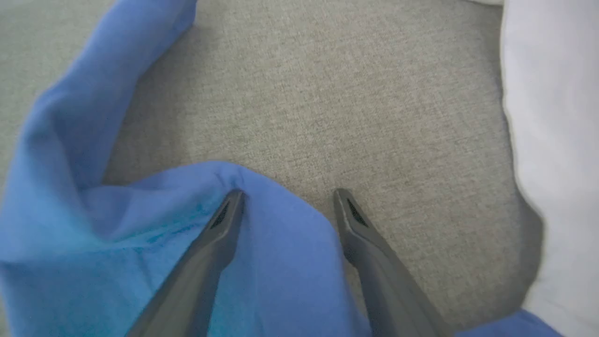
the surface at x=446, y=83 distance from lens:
11.9 cm
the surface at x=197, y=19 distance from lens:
14.3 cm
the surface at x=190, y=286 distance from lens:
6.0 cm
